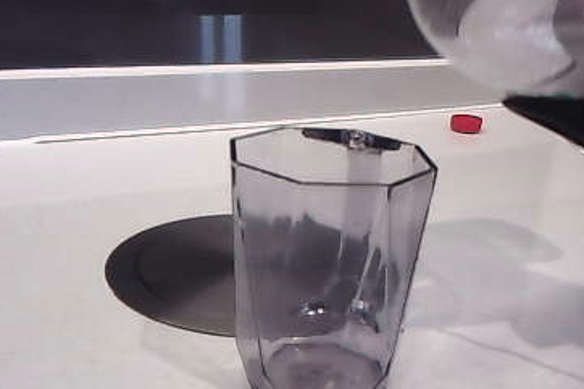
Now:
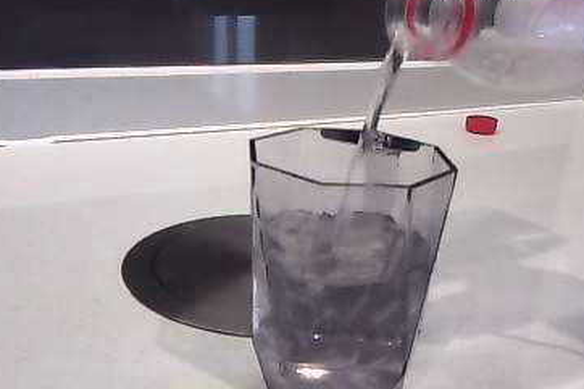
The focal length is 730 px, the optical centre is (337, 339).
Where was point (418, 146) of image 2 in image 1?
[399, 145]
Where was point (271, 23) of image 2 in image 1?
[257, 23]
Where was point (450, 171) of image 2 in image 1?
[430, 170]
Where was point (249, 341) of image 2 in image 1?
[232, 341]
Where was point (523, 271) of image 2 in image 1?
[507, 271]
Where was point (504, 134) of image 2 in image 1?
[488, 134]
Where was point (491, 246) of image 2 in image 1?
[475, 245]
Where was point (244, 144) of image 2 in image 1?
[225, 144]
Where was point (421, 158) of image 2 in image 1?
[402, 158]
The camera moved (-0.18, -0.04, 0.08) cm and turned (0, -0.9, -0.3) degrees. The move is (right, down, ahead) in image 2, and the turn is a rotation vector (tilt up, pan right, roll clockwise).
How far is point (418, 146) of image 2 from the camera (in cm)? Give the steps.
In image 1: (399, 145)
Lens distortion: small
Corrected for the turn = (399, 145) rotated by (0, 0.9, 0.3) degrees = (412, 145)
Shift in x = 412 - 418 = -6 px, too small to triangulate
Depth ≈ 30.9 cm
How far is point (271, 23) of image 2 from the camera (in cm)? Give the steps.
In image 1: (257, 23)
Lens distortion: small
Corrected for the turn = (257, 23) rotated by (0, 0.9, 0.3) degrees = (270, 23)
Shift in x = 270 - 271 = -1 px, too small to triangulate
Depth ≈ 71.7 cm
